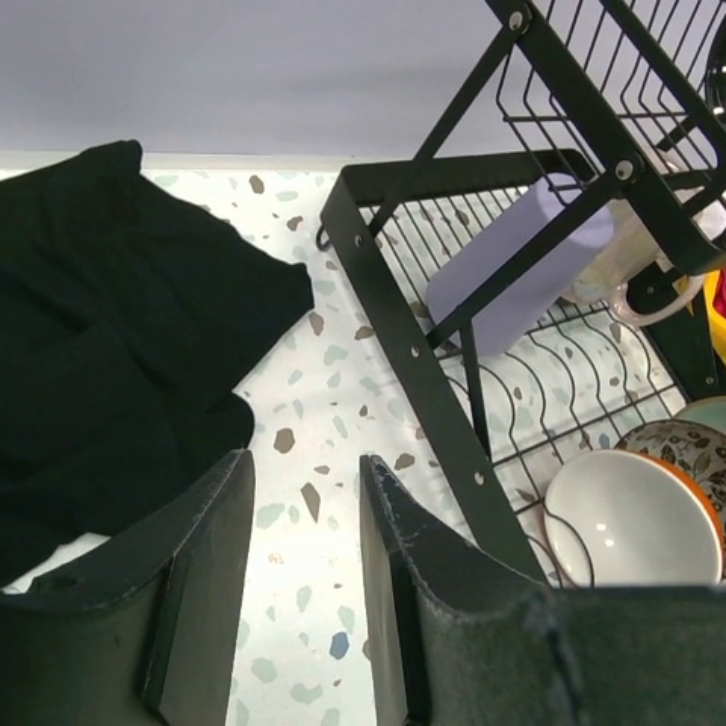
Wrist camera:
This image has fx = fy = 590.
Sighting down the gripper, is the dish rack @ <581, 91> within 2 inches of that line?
no
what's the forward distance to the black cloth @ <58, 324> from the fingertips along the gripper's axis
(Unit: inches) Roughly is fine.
8 inches ahead.
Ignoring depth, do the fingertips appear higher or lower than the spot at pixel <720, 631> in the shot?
In the shot, the fingertips appear higher than the spot at pixel <720, 631>.
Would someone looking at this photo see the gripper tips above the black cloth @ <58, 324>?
No.
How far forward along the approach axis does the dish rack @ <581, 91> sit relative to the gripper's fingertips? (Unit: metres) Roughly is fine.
Approx. 0.19 metres.
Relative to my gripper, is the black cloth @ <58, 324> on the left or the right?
Should be left.
